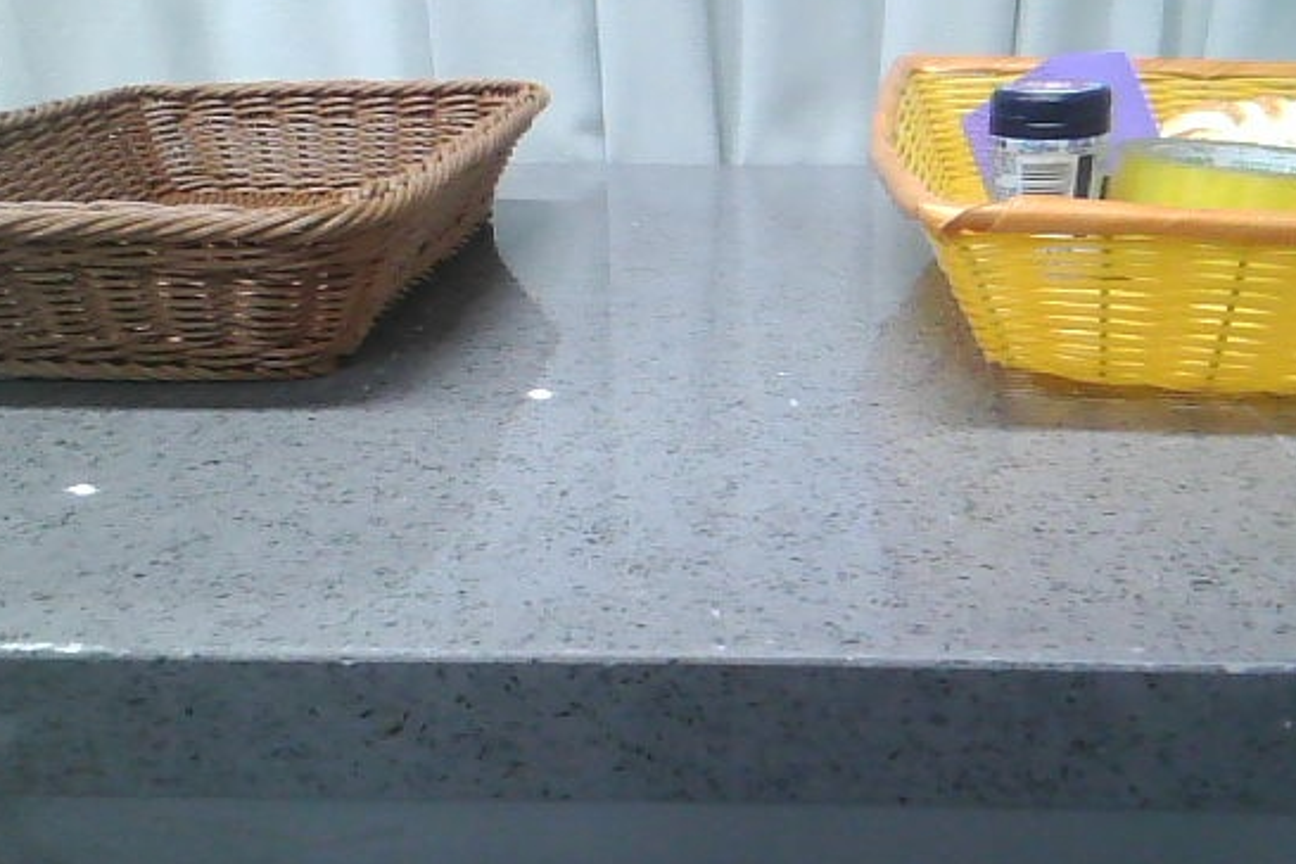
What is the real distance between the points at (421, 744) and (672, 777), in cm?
5.7
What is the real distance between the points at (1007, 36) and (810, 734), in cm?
67.4
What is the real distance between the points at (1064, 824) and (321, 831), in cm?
18.7
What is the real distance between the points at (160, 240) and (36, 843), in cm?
17.3
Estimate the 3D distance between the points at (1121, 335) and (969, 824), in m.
0.159
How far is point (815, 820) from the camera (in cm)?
29.2
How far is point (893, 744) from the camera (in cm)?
25.8
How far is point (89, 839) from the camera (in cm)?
29.7
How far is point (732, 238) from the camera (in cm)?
89.1
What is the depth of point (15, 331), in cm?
39.0
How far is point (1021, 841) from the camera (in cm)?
29.4
